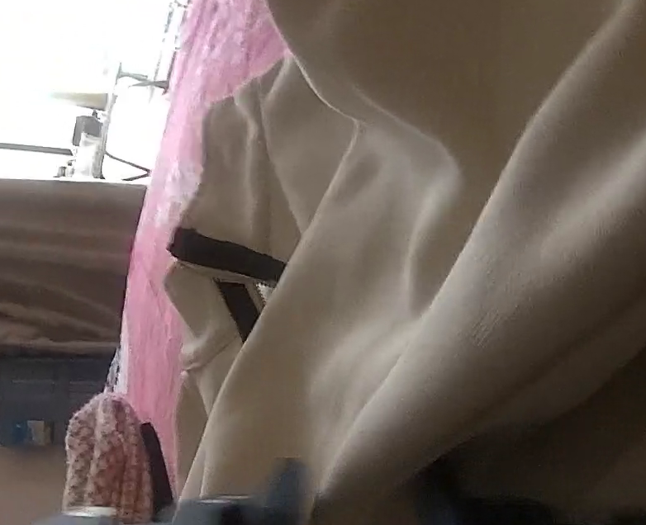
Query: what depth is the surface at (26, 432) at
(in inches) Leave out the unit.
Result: 59.2
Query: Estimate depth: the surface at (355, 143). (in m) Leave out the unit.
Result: 0.214
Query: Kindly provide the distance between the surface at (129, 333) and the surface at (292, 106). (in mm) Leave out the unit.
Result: 488
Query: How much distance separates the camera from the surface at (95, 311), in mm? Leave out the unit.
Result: 1696
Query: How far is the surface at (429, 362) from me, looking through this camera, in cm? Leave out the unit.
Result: 9.2
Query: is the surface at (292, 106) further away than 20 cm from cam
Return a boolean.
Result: True
